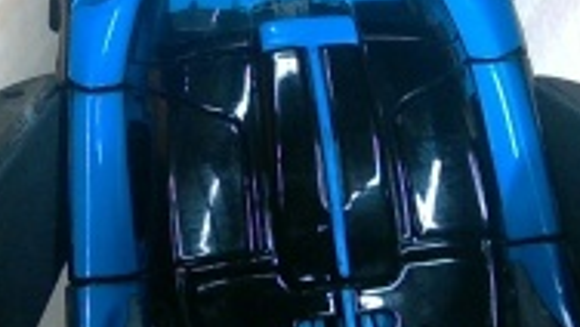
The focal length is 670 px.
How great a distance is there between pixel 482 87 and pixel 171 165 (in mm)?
40

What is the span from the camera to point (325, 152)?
0.255ft

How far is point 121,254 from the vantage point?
0.263ft

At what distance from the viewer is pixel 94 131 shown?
0.271 feet

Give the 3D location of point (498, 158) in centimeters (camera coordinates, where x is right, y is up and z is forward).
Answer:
(2.5, 0.1, 8.5)

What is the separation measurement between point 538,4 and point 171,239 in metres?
0.101

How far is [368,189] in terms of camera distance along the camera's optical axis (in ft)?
0.256

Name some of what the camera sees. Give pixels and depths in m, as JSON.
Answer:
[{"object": "blue toy car", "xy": [294, 109], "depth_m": 0.078}]

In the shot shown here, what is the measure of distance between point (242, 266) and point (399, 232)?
0.018m

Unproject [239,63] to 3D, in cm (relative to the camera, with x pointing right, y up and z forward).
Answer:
(-0.6, 1.2, 8.0)

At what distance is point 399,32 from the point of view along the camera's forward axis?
8.3cm

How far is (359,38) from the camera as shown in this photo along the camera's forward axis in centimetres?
8.2

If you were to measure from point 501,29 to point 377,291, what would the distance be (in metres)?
0.037

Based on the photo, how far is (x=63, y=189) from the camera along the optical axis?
0.279 feet

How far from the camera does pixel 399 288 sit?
7.7cm
